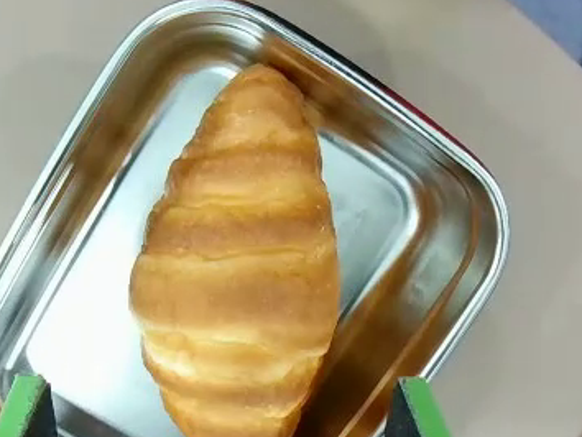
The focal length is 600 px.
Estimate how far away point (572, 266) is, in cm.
22.0
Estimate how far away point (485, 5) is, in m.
0.201
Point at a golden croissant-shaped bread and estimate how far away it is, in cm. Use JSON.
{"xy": [234, 278], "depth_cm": 17.2}
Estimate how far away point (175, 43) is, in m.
0.171
